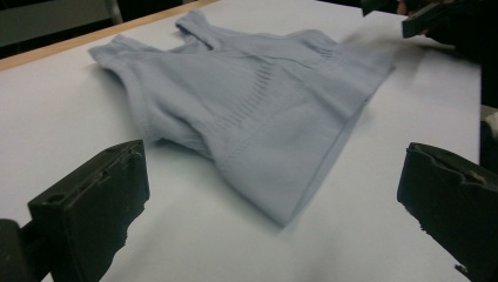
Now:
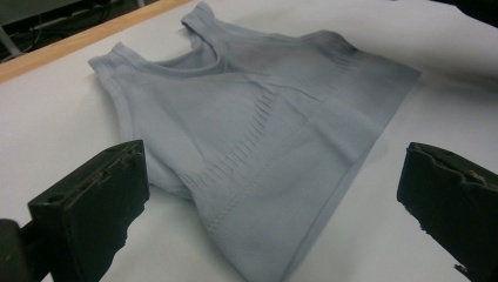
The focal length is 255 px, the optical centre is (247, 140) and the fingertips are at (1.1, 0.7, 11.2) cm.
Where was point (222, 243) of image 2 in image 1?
[237, 180]
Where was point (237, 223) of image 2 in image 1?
[250, 163]
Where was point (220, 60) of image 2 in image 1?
[215, 49]
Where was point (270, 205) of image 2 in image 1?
[278, 150]
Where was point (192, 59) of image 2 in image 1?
[189, 50]
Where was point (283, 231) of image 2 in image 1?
[292, 172]
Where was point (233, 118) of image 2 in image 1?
[236, 82]
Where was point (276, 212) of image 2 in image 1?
[284, 156]
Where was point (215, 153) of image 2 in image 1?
[223, 109]
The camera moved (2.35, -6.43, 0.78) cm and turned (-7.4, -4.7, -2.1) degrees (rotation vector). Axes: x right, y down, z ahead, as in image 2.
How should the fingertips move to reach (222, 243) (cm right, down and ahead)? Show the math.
Match in image 1: (237, 180)
Lens distortion: small
Corrected for the turn = (237, 180) rotated by (7.4, 4.7, 2.1) degrees = (257, 147)
Shift in y = 147 - 243 = -96 px
Pixels from centre = 147 - 140 = 7 px
Depth = (focal length · move down - pixels from centre · move ahead) / shift = (255 · (-6.43) - 7 · 0.78) / (-96) = (-1639.65 - 5.46) / (-96) = -1645.11 / (-96) = 17.1 cm
Right of the camera = (x - centre x) · depth / focal length = (222 - 247) · 17.1 / 255 = -1.7 cm
Down from the camera = (y - centre y) · depth / focal length = (243 - 140) · 17.1 / 255 = 6.9 cm
Offset = (right, down, depth) - fingertips = (-1.7, 6.9, 17.1) - (1.1, 0.7, 11.2) = (-2.8, 6.2, 5.9) cm
Between the fingers? no
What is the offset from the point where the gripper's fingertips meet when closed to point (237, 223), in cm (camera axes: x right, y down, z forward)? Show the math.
Match in image 1: (250, 163)
Lens distortion: small
Corrected for the turn = (250, 163) rotated by (7.4, 4.7, 2.1) degrees = (271, 130)
Shift in y = 130 - 223 = -93 px
Pixels from centre = 130 - 140 = -10 px
Depth = (focal length · move down - pixels from centre · move ahead) / shift = (255 · (-6.43) - (-10) · 0.78) / (-93) = (-1639.65 - (-7.8)) / (-93) = -1631.85 / (-93) = 17.5 cm
Right of the camera = (x - centre x) · depth / focal length = (237 - 247) · 17.5 / 255 = -0.7 cm
Down from the camera = (y - centre y) · depth / focal length = (223 - 140) · 17.5 / 255 = 5.7 cm
Offset = (right, down, depth) - fingertips = (-0.7, 5.7, 17.5) - (1.1, 0.7, 11.2) = (-1.8, 5.0, 6.3) cm
Between the fingers? no
